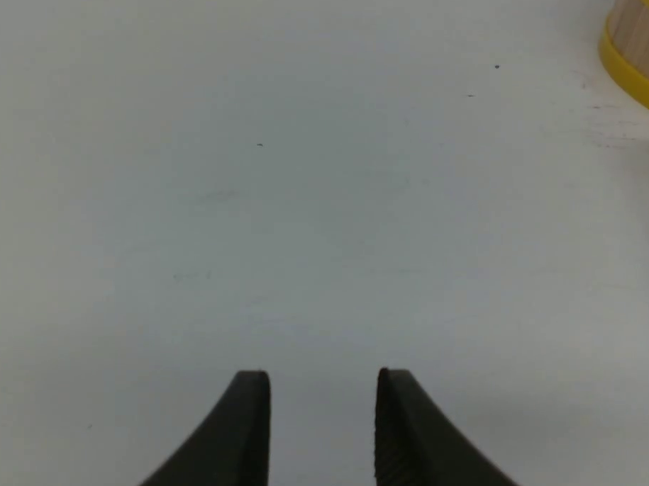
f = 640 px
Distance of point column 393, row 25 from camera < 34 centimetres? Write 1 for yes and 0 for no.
0
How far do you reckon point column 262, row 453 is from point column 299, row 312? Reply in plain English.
roughly 18.2 centimetres
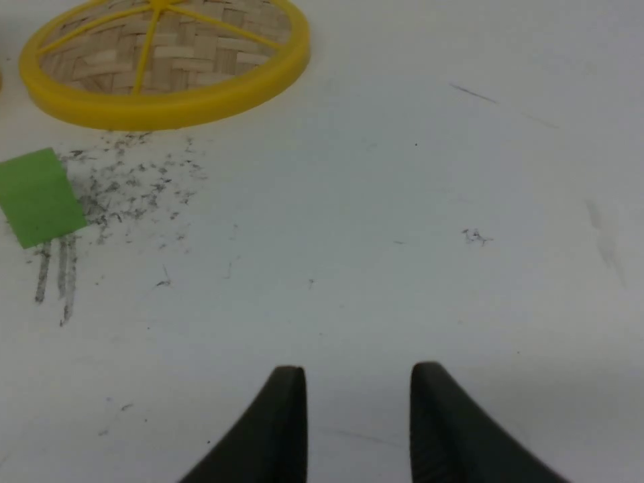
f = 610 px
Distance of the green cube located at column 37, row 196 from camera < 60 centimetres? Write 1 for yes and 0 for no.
1
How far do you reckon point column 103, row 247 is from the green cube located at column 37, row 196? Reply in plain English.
roughly 4.1 centimetres
